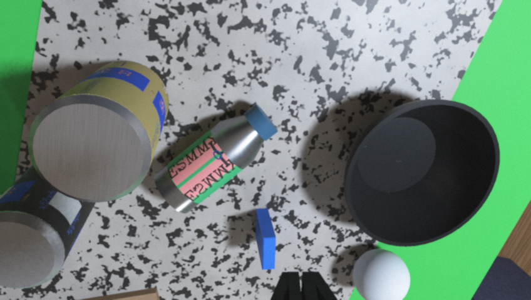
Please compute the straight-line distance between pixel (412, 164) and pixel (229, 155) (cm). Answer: 19.0
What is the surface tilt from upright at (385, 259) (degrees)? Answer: 13
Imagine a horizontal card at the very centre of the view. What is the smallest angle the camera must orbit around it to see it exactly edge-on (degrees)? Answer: 67
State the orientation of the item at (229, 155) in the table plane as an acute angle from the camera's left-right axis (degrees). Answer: 38
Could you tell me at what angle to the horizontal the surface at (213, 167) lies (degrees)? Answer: 6
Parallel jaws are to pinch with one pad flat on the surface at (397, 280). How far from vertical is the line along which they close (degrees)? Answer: 34
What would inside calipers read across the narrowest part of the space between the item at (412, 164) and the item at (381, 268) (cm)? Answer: 3.2
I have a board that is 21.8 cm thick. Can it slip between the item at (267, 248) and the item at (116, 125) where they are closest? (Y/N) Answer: N.
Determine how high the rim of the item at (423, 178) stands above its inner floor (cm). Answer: 5.1
